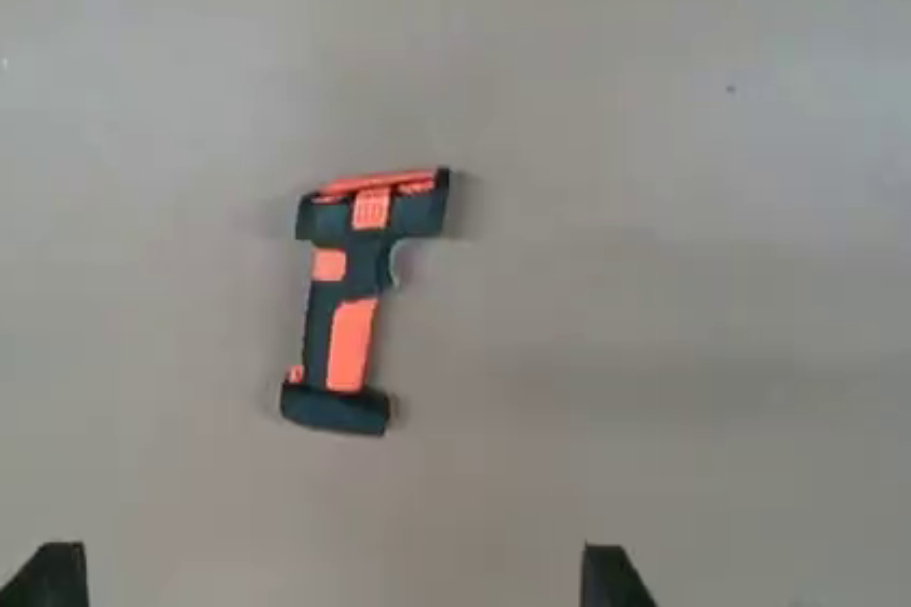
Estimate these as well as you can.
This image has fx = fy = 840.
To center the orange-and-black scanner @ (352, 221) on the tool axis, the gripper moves 0.020 metres left and 0.041 metres up.
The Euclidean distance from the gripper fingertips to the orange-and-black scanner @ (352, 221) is 0.429 metres.
